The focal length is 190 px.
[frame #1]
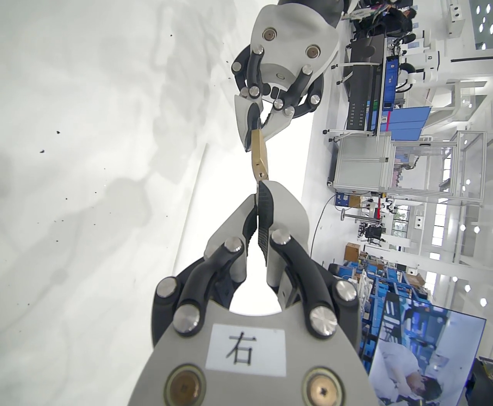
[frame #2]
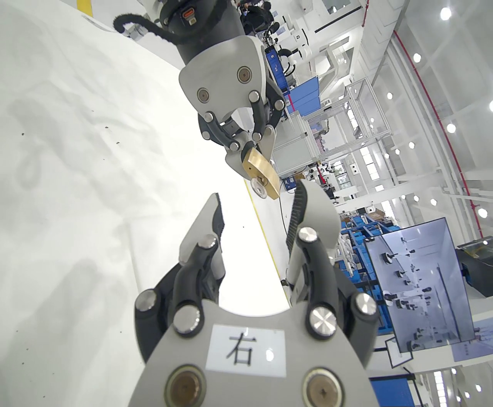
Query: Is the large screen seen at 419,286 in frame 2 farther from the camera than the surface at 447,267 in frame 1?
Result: No.
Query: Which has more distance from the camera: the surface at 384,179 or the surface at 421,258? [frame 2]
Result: The surface at 384,179.
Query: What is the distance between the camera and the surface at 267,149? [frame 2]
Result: 0.6ft.
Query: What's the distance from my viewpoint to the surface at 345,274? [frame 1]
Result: 10.8ft.
